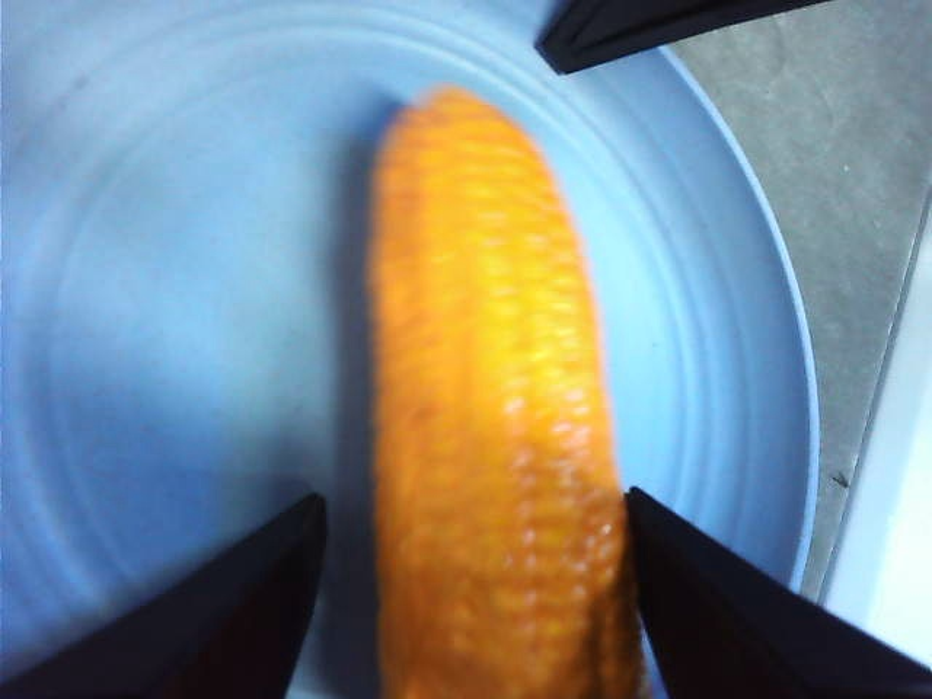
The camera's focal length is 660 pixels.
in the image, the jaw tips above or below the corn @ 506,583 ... above
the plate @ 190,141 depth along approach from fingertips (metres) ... 0.040
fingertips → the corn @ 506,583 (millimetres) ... 24
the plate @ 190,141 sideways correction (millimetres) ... 61 left
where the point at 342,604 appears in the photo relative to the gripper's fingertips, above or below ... below
